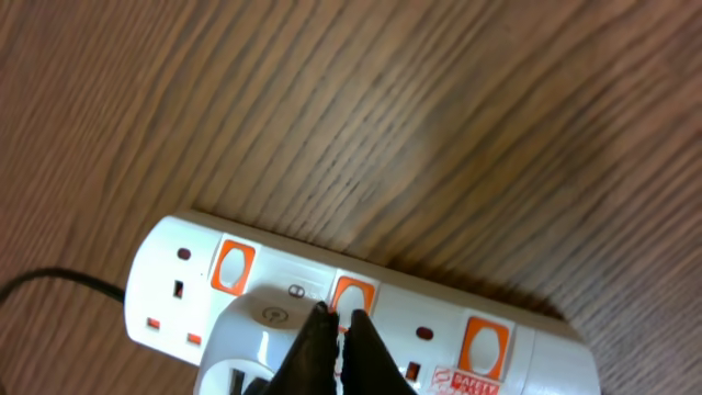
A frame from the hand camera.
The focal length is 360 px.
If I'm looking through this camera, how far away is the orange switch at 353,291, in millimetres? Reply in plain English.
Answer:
Relative to the camera, the orange switch at 353,291 sits at a depth of 146 mm.
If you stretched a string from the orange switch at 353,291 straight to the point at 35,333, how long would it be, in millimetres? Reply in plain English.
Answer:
In the real scene, the orange switch at 353,291 and the point at 35,333 are separated by 212 mm, point to point.
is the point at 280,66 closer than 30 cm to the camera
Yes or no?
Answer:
yes
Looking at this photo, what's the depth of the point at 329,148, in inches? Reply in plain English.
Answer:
The camera sees the point at 329,148 at a depth of 6.3 in.
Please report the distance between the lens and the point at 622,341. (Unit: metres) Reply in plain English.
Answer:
Along the camera's viewing axis, the point at 622,341 is 0.146 m out.
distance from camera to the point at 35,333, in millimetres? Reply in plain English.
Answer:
From the viewpoint of this photo, the point at 35,333 is 217 mm away.
